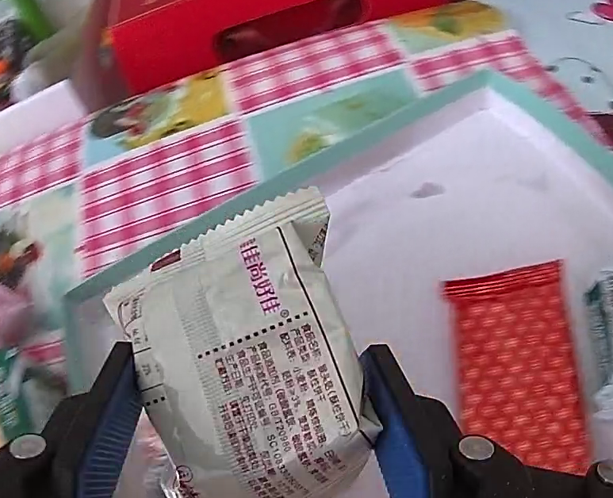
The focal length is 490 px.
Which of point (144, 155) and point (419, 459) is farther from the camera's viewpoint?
point (144, 155)

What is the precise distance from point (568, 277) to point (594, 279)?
0.015 meters

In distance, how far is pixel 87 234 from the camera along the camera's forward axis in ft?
1.016

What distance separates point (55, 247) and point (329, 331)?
272 mm

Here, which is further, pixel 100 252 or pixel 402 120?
pixel 100 252

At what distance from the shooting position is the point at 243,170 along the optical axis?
0.311 meters

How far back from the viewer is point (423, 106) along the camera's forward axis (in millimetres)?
279

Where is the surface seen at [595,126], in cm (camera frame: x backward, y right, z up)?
(-26.5, 18.7, 7.4)

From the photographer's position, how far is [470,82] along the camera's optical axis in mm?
281

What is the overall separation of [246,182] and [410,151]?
0.105 metres

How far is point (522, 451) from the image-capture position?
174 mm

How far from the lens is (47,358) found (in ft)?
0.870

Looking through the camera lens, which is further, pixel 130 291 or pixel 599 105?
pixel 599 105

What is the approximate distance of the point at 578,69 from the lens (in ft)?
0.968

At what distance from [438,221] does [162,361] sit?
0.621ft

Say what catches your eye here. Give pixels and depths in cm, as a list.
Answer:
- grey packet (262, 370): 10.4 cm
- red bar (515, 348): 19.8 cm

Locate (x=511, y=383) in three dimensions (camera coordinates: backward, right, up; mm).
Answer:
(-191, 88, -57)

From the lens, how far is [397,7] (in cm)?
43.9
